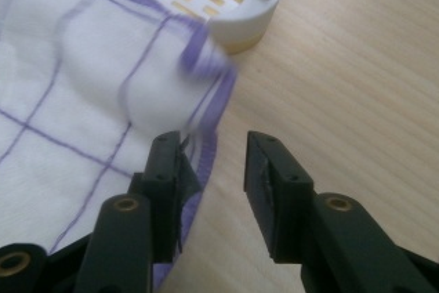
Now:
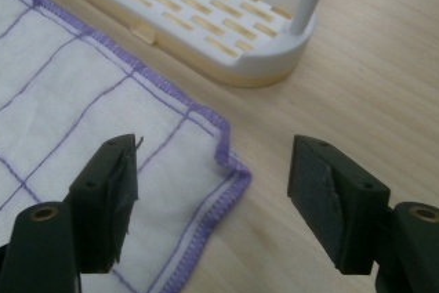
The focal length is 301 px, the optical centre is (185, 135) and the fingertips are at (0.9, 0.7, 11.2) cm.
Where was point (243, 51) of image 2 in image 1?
[210, 17]
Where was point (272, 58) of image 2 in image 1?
[240, 24]
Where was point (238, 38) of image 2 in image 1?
[205, 3]
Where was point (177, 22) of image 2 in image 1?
out of view
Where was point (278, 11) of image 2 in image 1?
out of view
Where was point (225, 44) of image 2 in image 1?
[193, 10]
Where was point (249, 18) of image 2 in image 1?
out of view
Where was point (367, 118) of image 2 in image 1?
[329, 85]
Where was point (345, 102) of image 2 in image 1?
[309, 71]
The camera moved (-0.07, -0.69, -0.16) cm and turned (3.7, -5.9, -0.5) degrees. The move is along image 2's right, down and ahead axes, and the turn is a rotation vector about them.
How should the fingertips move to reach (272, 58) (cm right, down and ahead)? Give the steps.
Match in image 1: (240, 24)
Lens distortion: small, but the point shifts too little to triangulate reliably
Depth by eye ≈ 14.6 cm
Right of the camera = (x − centre x) × depth / focal length = (272 − 185) × 14.6 / 301 = 4.2 cm
Down from the camera = (y − centre y) × depth / focal length = (58 − 135) × 14.6 / 301 = -3.7 cm
Offset = (right, down, depth) − fingertips = (4.2, -3.7, 14.6) − (0.9, 0.7, 11.2) = (3.3, -4.4, 3.4) cm
Between the fingers? no
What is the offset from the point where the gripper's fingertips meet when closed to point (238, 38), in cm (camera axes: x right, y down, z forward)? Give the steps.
Match in image 1: (205, 3)
Lens distortion: small
Corrected for the turn = (205, 3) rotated by (-3.7, 5.9, 0.5) degrees = (237, 24)
Shift in y = 24 − 38 = -14 px
Pixels from centre = 24 − 135 = -111 px
Depth = (focal length × move down − pixels from centre × move ahead) / shift = (301 × (-0.69) − (-111) × (-0.16)) / (-14) = (-207.69 − 17.76) / (-14) = -225.45 / (-14) = 16.1 cm
Right of the camera = (x − centre x) × depth / focal length = (238 − 185) × 16.1 / 301 = 2.8 cm
Down from the camera = (y − centre y) × depth / focal length = (38 − 135) × 16.1 / 301 = -5.2 cm
Offset = (right, down, depth) − fingertips = (2.8, -5.2, 16.1) − (0.9, 0.7, 11.2) = (1.9, -5.9, 4.9) cm
Between the fingers? no
